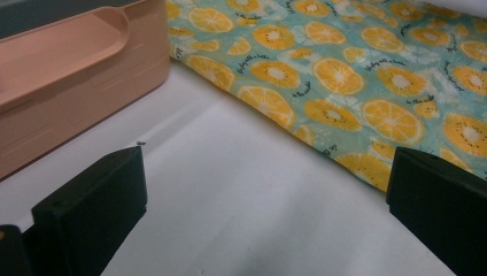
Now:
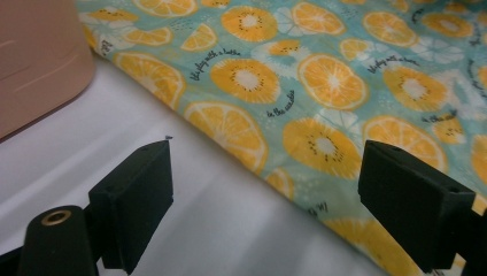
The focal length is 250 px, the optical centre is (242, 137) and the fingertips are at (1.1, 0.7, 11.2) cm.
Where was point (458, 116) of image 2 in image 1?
[435, 100]
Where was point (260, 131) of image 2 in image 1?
[289, 104]
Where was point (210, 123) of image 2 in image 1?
[256, 98]
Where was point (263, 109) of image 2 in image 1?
[289, 92]
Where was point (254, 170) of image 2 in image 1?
[286, 127]
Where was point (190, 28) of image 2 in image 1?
[232, 40]
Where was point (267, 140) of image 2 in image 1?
[294, 109]
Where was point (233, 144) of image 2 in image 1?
[272, 110]
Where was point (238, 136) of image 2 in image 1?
[275, 105]
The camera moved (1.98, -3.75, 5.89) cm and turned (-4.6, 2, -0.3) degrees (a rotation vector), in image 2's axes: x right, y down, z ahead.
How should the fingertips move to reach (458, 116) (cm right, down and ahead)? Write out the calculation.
Same point in image 1: (435, 100)
Lens distortion: small
With the camera's turn undone = (435, 100) rotated by (4.6, -2, 0.3) degrees = (424, 81)
Disparity in y = 81 - 116 = -35 px
Pixels from centre = 81 - 137 = -56 px
Depth = (focal length · move down - pixels from centre · move ahead) / disparity = (250 · (-3.75) - (-56) · 5.89) / (-35) = (-937.5 - (-329.84)) / (-35) = -607.66 / (-35) = 17.4 cm
Right of the camera ≈ 15.3 cm
Down from the camera ≈ -1.5 cm
From the fingertips = (right, down, depth) - fingertips = (15.3, -1.5, 17.4) - (1.1, 0.7, 11.2) = (14.2, -2.2, 6.2) cm
Between the fingers? no
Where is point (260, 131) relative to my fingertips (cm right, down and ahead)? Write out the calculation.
Same point in image 1: (289, 104)
Lens distortion: small
With the camera's turn undone = (289, 104) rotated by (4.6, -2, 0.3) degrees = (281, 84)
Disparity in y = 84 - 131 = -47 px
Pixels from centre = 84 - 137 = -53 px
Depth = (focal length · move down - pixels from centre · move ahead) / disparity = (250 · (-3.75) - (-53) · 5.89) / (-47) = (-937.5 - (-312.17)) / (-47) = -625.33 / (-47) = 13.3 cm
Right of the camera = (x - centre x) · depth / focal length = (260 - 242) · 13.3 / 250 = 1.0 cm
Down from the camera = (y - centre y) · depth / focal length = (131 - 137) · 13.3 / 250 = -0.3 cm
From the fingertips = (right, down, depth) - fingertips = (1.0, -0.3, 13.3) - (1.1, 0.7, 11.2) = (-0.1, -1.0, 2.1) cm
Between the fingers? no
